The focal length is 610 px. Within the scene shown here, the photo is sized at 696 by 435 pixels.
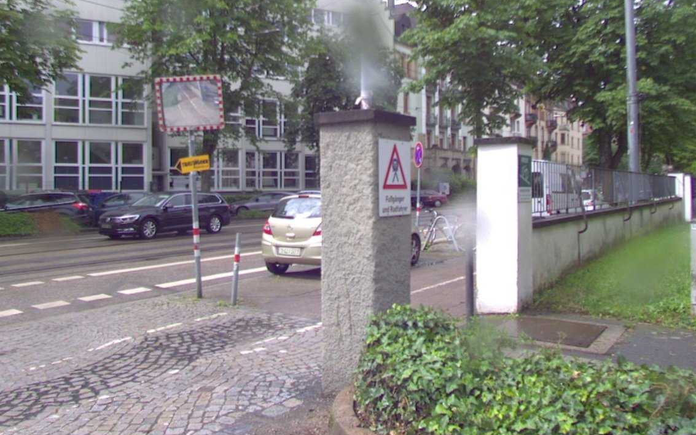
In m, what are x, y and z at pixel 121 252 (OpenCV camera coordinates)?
(-5.84, 0.86, 15.54)

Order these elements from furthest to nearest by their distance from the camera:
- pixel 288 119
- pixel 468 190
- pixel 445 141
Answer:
pixel 445 141, pixel 468 190, pixel 288 119

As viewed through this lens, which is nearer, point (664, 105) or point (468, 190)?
point (664, 105)

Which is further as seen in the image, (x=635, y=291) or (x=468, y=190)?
(x=468, y=190)

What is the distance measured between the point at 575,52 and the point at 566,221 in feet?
69.9

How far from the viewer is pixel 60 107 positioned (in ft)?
108

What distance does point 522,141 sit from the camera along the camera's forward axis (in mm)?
6533

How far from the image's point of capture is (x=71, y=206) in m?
22.6

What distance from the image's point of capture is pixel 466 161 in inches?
2698

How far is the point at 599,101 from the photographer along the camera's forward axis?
28.0 meters

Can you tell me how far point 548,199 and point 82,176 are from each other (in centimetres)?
2535

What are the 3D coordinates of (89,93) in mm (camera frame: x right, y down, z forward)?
(-14661, -6860, 33699)

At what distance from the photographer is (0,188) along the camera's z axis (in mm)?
31659

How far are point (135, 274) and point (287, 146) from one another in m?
35.2

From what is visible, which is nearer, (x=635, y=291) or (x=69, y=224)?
(x=635, y=291)

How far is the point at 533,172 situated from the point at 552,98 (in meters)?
33.2

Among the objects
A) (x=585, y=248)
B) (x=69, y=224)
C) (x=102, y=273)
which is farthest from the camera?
(x=69, y=224)

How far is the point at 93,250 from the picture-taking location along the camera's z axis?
1535cm

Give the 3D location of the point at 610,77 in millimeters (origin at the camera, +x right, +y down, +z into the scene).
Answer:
(12477, -6514, 29639)

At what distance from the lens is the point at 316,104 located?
124 feet

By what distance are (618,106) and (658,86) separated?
2125 mm

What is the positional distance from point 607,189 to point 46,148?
30103 mm

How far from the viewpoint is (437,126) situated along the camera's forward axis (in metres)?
66.2
